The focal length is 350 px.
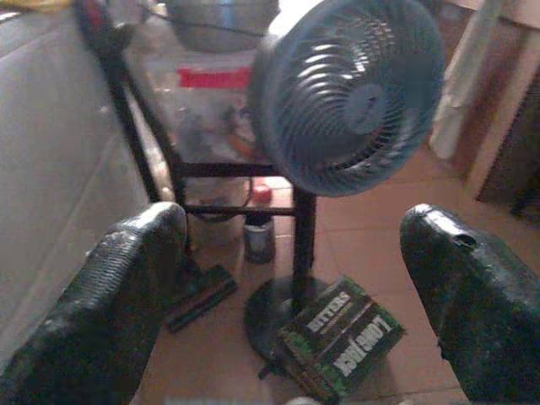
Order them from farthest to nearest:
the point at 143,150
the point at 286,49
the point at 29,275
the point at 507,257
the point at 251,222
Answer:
the point at 251,222 > the point at 143,150 > the point at 29,275 > the point at 286,49 > the point at 507,257

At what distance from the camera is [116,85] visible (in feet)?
2.127

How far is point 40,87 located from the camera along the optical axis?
1.492ft

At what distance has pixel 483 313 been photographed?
6.6cm

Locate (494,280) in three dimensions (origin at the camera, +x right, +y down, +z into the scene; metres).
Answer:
(0.041, 0.015, 0.064)

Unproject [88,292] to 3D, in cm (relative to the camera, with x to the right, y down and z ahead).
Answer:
(-3.3, 1.6, 6.1)

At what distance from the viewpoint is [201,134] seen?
0.720m

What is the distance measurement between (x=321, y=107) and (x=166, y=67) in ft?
1.177

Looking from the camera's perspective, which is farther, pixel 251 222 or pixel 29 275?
pixel 251 222

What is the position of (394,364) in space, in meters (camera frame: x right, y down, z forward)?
(0.291, 0.393, 0.828)

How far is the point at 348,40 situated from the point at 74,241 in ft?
1.535

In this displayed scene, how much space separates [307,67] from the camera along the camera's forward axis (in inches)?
14.21

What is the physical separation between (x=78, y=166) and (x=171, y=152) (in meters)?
0.254

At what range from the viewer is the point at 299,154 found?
40.3cm

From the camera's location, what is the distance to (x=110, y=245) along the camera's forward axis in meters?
0.071

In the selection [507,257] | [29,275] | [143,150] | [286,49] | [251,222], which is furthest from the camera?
[251,222]

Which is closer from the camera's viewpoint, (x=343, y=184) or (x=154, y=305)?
(x=154, y=305)

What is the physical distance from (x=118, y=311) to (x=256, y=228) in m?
0.914

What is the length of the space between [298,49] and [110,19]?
435mm

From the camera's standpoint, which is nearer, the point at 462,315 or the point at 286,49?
the point at 462,315

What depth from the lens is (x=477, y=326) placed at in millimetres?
67

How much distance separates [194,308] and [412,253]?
34.54 inches

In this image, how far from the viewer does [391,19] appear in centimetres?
37.5
